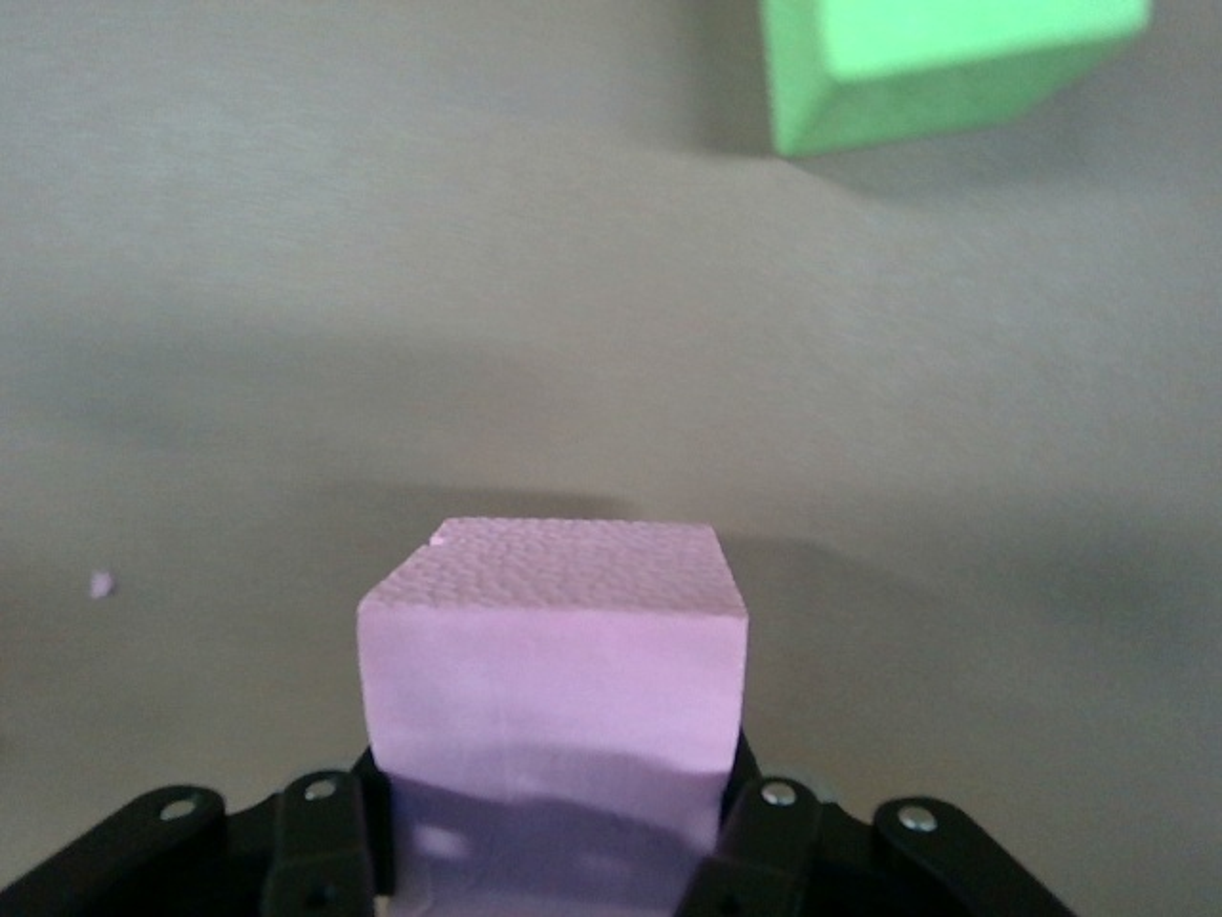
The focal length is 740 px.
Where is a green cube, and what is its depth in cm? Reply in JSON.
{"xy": [863, 71], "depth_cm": 14.0}
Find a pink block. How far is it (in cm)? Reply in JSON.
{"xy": [554, 663], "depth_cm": 11.5}
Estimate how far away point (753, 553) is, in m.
0.217
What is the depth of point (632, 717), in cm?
11.7
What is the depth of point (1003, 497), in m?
0.212
